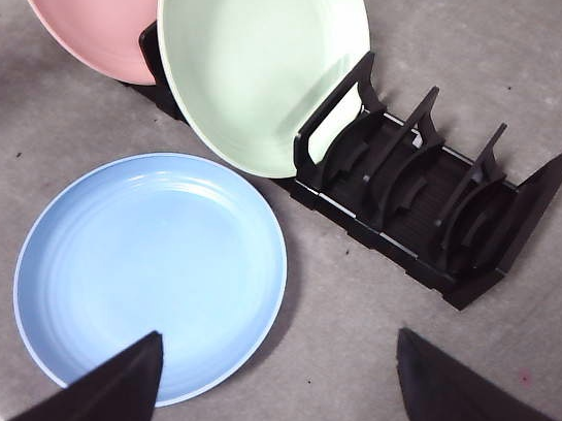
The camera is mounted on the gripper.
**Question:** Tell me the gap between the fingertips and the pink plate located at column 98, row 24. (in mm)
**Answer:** 378

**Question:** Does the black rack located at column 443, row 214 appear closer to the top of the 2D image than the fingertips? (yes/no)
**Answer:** Yes

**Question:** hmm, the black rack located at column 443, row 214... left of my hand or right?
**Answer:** right

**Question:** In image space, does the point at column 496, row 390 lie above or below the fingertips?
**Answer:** Below

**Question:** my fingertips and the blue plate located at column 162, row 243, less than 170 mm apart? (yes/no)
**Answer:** No

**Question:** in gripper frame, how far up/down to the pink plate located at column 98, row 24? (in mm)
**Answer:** 94 up

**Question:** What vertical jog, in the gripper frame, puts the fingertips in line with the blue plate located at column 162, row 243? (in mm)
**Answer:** 70 down

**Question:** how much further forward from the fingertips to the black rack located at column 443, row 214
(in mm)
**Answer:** 191

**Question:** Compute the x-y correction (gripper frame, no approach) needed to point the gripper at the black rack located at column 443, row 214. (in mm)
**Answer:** 109 right and 28 down

